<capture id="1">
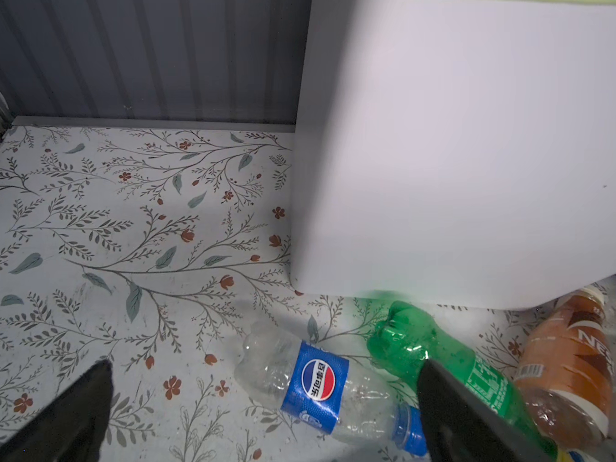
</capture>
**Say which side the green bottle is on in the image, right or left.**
Right.

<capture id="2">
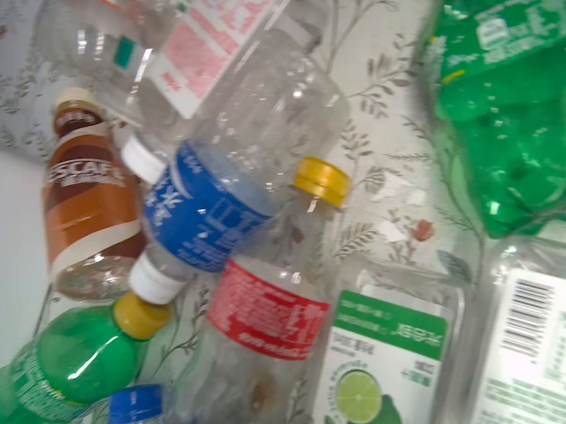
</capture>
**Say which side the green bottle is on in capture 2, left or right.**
Left.

